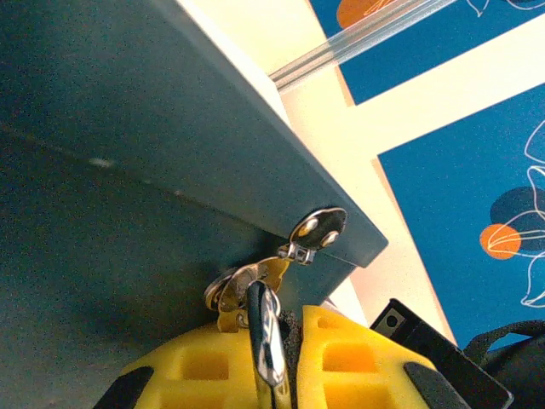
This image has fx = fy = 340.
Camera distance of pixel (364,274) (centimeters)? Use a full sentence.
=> In camera coordinates, pixel (364,274) has a depth of 65 cm.
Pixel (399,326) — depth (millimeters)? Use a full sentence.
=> The z-distance from the camera to pixel (399,326) is 174 mm.
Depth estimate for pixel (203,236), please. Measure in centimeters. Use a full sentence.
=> The z-distance from the camera to pixel (203,236) is 7 cm.
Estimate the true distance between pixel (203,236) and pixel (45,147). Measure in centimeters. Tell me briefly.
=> Straight-line distance, pixel (203,236) to pixel (45,147): 4 cm.
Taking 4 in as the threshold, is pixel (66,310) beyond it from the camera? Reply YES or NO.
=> NO
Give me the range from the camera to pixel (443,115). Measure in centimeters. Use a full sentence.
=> The camera is separated from pixel (443,115) by 62 cm.
